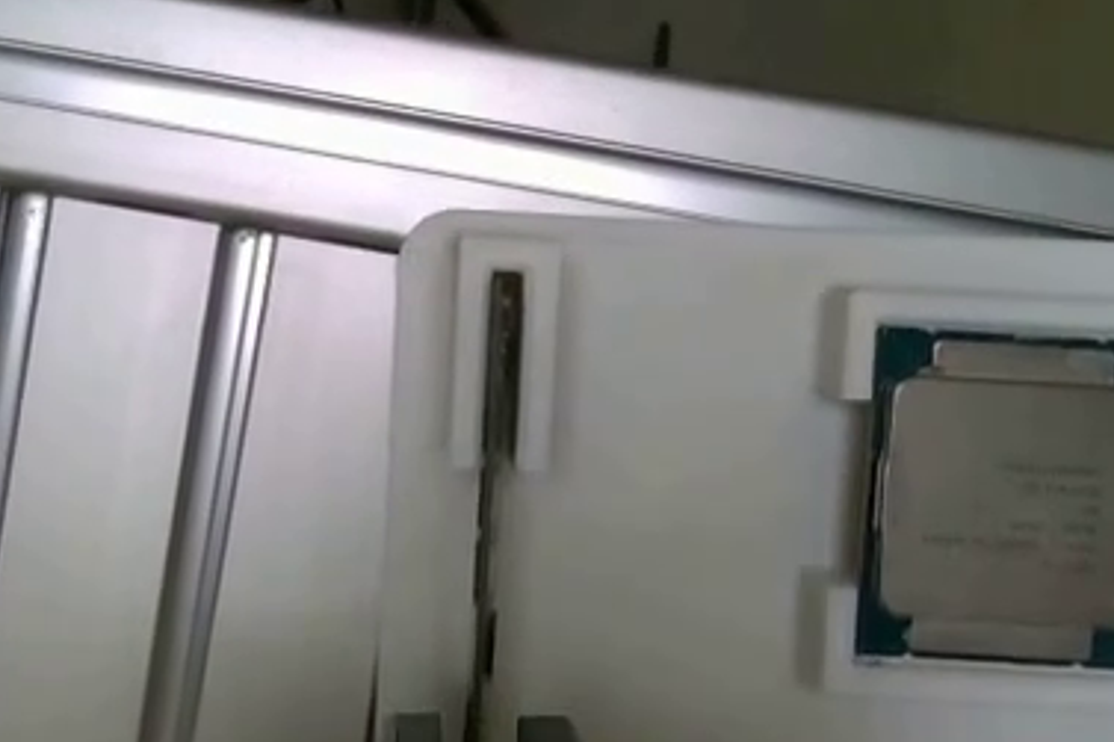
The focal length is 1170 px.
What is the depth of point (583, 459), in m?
0.194
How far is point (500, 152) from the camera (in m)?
0.202
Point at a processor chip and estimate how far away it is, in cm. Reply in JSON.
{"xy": [1012, 512], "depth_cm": 18.0}
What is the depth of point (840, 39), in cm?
103.7
